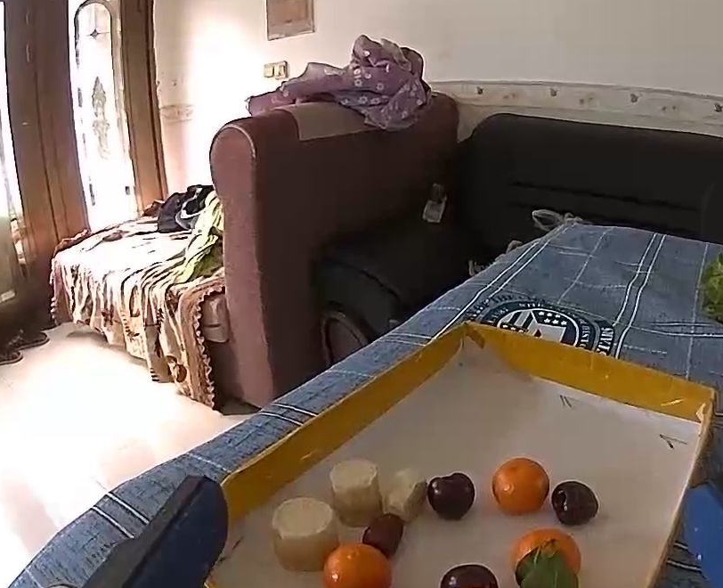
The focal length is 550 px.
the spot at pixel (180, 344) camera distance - 1.79 m
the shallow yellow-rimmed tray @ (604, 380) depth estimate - 0.40 m
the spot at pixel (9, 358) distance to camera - 2.32 m
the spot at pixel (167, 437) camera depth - 1.68 m
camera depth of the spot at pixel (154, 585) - 0.08 m
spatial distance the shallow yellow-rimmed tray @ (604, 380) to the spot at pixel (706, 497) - 0.34 m
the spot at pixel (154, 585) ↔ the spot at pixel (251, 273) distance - 1.45 m
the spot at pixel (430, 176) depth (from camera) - 1.84 m
